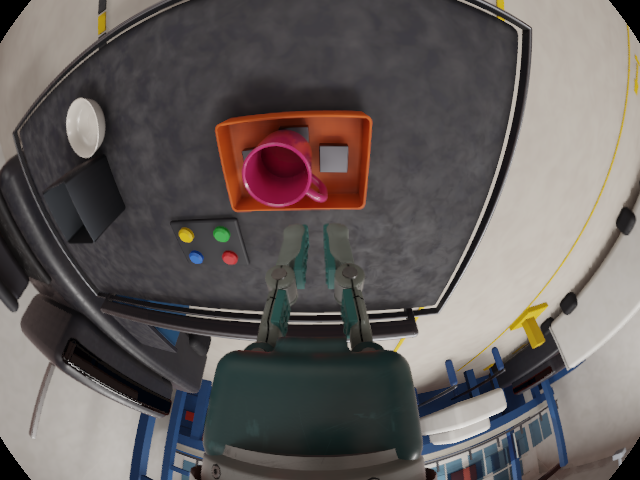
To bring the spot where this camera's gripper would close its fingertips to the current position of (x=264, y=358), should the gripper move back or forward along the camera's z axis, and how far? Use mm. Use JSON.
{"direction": "back", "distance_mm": 65}

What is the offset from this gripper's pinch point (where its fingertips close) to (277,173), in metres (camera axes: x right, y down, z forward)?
(-0.065, -0.109, 0.222)

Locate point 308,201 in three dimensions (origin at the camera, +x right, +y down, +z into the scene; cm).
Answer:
(-1.9, -6.4, 37.4)

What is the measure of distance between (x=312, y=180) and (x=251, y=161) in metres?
0.097

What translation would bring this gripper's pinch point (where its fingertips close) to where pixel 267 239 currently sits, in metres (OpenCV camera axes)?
(-0.107, -0.005, 0.344)

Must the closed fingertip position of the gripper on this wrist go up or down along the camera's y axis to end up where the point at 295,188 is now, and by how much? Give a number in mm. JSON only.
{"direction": "up", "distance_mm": 76}

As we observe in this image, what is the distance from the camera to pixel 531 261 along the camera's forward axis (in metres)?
1.846

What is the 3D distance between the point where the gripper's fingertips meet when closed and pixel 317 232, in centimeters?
33.3

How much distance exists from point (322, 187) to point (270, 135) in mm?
106

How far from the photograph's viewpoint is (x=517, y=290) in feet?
7.230

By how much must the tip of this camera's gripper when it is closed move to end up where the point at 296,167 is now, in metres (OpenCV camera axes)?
(-0.034, -0.116, 0.217)

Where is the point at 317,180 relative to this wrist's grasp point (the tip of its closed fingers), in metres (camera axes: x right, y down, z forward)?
(-0.002, -0.093, 0.209)

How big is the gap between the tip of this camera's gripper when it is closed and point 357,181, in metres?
0.286

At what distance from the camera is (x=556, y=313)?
311.6 centimetres

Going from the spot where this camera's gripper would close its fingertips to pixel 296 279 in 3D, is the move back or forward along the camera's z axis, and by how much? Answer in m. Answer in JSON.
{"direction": "back", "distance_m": 0.017}

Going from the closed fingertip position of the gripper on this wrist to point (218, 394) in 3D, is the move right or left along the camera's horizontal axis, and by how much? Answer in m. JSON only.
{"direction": "left", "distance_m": 0.024}

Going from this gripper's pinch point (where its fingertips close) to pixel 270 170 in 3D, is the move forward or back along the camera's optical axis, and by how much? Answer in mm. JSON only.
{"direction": "forward", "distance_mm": 219}

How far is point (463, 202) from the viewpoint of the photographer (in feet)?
1.318

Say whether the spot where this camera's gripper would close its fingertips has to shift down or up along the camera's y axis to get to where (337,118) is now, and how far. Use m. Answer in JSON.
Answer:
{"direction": "up", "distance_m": 0.189}

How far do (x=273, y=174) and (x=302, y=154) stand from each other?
0.368 feet
